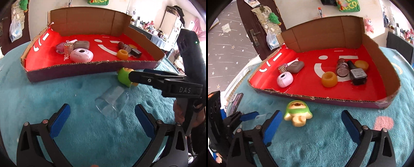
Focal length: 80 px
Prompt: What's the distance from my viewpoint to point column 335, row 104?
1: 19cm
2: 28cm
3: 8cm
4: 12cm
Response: 4

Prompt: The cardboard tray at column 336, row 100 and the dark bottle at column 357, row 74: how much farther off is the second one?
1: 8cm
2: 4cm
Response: 2

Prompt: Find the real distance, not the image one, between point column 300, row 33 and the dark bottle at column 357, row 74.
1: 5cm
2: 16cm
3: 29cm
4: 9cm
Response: 3

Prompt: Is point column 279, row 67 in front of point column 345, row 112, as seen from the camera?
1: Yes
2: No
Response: 2

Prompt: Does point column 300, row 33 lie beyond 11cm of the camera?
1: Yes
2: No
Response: 1

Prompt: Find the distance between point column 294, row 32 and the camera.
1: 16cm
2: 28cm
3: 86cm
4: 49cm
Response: 2

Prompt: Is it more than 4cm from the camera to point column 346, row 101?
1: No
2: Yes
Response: 2

